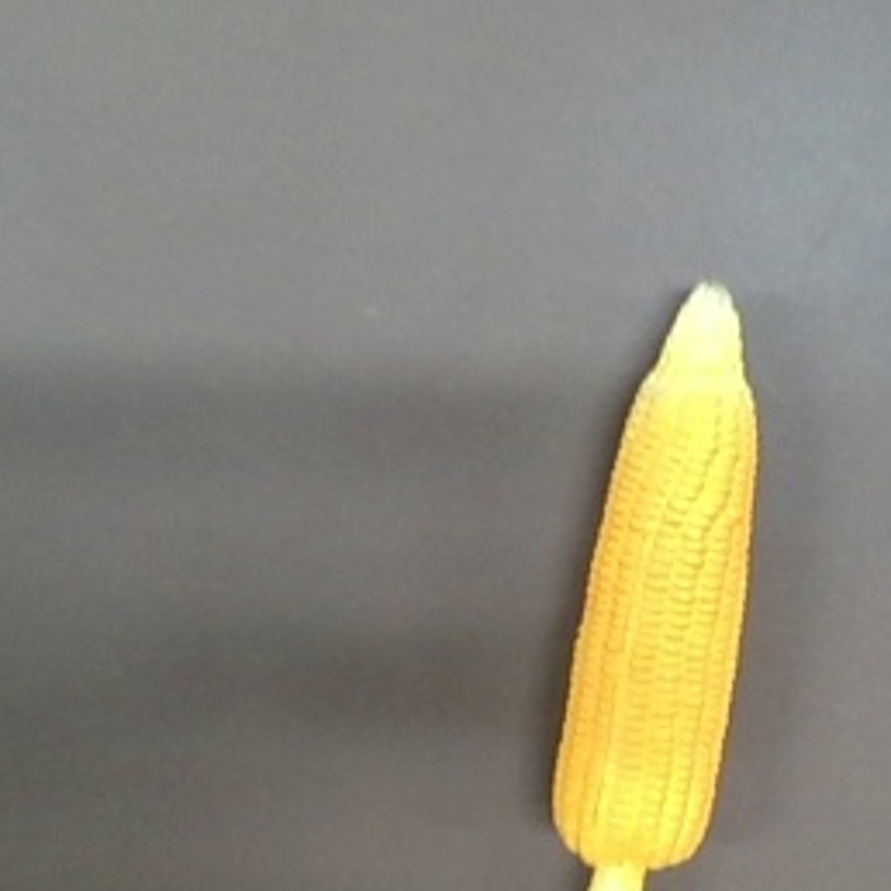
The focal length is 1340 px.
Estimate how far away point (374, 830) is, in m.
0.442
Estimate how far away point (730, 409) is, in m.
0.382
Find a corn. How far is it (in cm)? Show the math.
Location: (664, 609)
Edge pixels: (586, 601), (739, 626)
Apparent size = sqrt((739 - 586)**2 + (626 - 601)**2) = 155 px
Physical size ~ 4.5 cm
Depth = focal length * physical size / apparent size = 1340 * 4.5 / 155 = 38.9 cm
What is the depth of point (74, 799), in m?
0.444
